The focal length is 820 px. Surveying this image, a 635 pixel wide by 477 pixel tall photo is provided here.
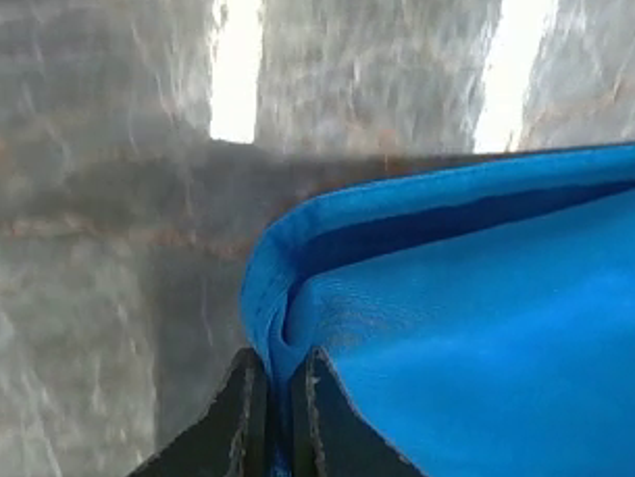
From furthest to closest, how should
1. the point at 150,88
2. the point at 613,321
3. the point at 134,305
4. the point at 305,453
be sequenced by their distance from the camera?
the point at 613,321 > the point at 134,305 > the point at 150,88 > the point at 305,453

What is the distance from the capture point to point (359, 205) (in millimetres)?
168

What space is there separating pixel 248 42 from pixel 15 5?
0.04 metres

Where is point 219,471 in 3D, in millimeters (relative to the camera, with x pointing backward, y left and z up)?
(-89, 11, -26)

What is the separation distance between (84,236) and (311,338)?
54mm

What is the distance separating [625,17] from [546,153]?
31mm

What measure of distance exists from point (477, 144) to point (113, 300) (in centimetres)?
8.2

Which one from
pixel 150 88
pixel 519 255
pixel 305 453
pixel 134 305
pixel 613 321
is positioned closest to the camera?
pixel 305 453

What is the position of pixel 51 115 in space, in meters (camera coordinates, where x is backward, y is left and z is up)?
(-0.139, 0.046, 0.021)

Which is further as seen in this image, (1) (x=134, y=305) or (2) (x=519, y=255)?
(2) (x=519, y=255)

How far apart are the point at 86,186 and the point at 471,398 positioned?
0.371 feet

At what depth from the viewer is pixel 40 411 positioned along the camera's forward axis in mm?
170

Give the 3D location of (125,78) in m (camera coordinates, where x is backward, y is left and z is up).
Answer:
(-0.140, 0.033, 0.027)

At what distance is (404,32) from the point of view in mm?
154

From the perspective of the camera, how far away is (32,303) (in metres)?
0.16

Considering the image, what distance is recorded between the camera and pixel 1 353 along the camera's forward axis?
0.16 meters

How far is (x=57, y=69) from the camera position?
0.14 metres

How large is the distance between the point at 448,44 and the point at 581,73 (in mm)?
33

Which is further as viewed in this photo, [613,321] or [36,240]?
[613,321]

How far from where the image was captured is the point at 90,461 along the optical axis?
18.2 cm

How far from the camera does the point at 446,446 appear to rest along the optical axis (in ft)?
0.71

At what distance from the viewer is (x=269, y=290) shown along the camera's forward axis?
169 mm

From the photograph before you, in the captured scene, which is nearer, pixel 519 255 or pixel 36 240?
pixel 36 240
